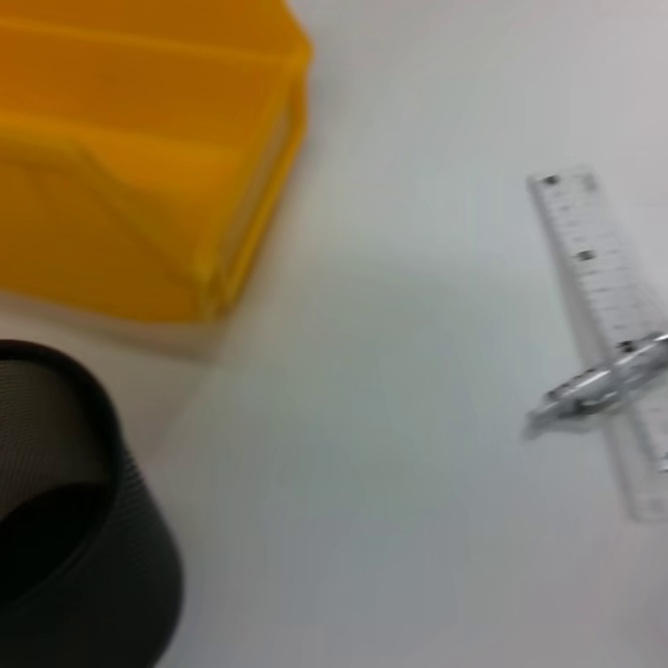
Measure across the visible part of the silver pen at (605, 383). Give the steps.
Real span ≈ 1.6 cm
Endpoints: (594, 366), (618, 402)
Span in pixels = √((618 - 594)² + (402 - 366)²) = 43 px
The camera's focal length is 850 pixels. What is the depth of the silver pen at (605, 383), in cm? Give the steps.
Depth = focal length · real span / span in pixels = 850 · 1.6 / 43 = 31.6 cm
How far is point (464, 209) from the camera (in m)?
0.39
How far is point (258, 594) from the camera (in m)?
0.30
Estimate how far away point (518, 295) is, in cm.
36.2
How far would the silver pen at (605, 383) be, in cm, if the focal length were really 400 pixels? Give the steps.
Depth = focal length · real span / span in pixels = 400 · 1.6 / 43 = 14.9 cm
